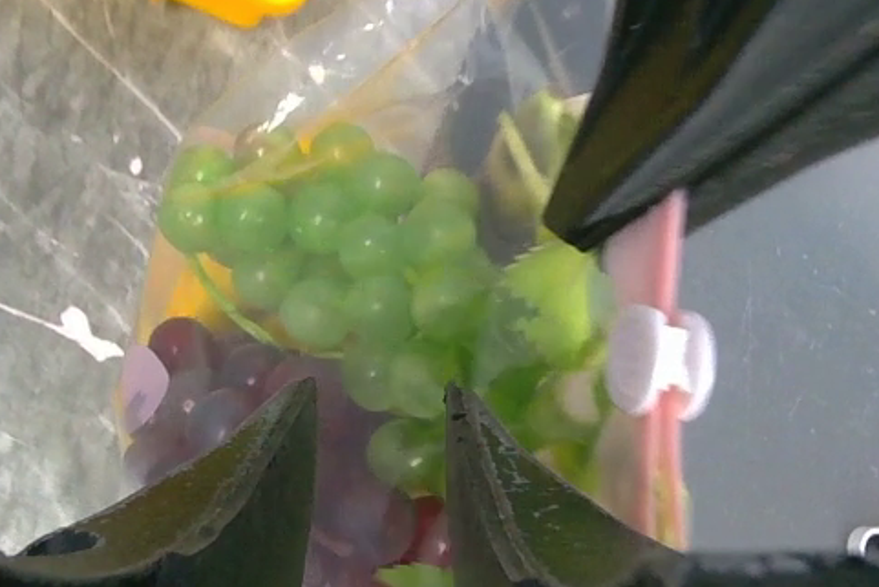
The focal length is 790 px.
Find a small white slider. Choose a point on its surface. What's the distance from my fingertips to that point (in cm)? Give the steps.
Where the fingertips would meet: at (380, 399), depth ~ 14.9 cm
Small white slider: at (658, 352), depth ~ 10.8 cm
Forward = object depth - fingertip depth = 10.8 - 14.9 = -4.1 cm
Right of the fingertips ~ 4.0 cm
Down from the fingertips ~ -1.1 cm
Straight-line distance = sqrt(forward**2 + right**2 + down**2) = sqrt((-4.1)**2 + 4.0**2 + (-1.1)**2) = 5.8 cm
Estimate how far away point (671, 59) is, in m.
0.116
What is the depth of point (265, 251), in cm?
19.6
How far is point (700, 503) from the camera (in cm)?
48.1
